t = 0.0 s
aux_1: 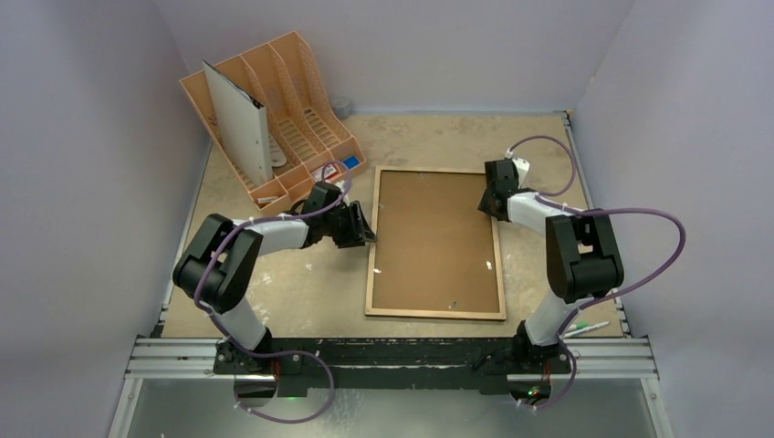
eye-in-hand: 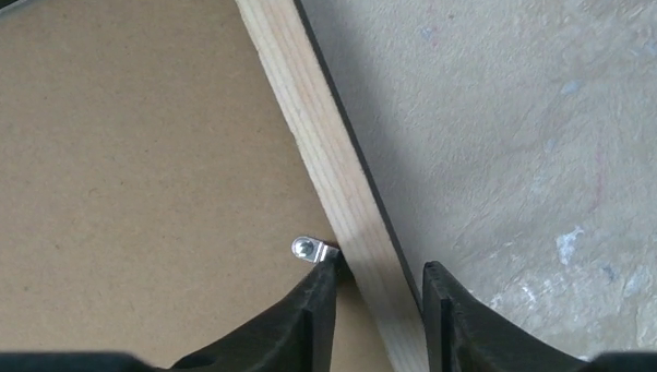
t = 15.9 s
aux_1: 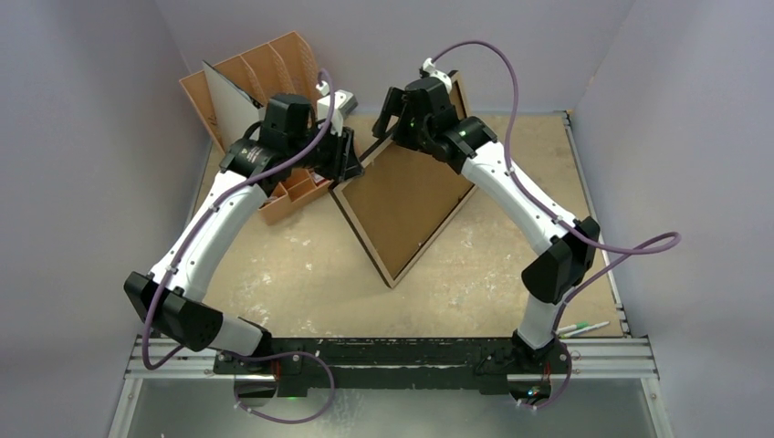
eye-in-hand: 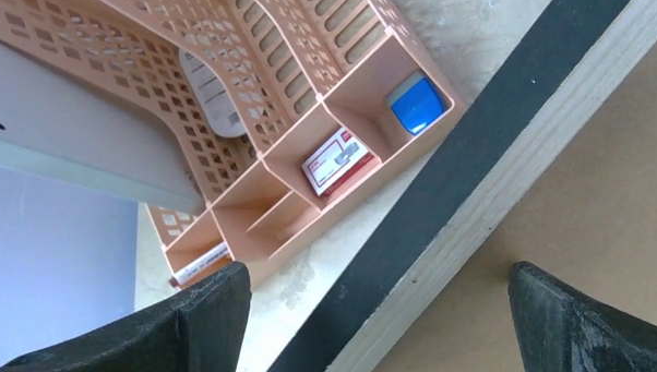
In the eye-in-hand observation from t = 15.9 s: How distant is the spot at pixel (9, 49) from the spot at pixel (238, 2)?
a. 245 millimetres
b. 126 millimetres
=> a. 245 millimetres
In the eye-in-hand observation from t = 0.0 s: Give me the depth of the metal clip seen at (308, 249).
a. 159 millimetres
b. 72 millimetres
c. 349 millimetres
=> a. 159 millimetres
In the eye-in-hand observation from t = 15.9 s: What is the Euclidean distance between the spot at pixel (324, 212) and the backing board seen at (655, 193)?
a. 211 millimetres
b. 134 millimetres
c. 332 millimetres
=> c. 332 millimetres
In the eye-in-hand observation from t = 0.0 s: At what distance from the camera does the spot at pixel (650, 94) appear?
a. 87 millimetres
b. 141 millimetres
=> b. 141 millimetres
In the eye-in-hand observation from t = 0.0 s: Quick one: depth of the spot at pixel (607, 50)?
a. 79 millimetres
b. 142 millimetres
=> b. 142 millimetres
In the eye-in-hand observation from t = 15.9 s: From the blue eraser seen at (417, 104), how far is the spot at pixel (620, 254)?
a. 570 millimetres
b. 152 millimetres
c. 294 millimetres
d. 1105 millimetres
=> c. 294 millimetres
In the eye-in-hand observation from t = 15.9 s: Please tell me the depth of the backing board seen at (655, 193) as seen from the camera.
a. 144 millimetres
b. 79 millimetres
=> a. 144 millimetres
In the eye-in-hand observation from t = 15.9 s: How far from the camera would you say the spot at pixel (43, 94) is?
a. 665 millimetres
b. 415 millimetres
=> b. 415 millimetres
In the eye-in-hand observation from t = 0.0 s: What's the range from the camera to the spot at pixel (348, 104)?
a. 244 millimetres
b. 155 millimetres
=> b. 155 millimetres
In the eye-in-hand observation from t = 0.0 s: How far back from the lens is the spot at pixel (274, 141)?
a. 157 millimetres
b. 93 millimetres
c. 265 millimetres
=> a. 157 millimetres
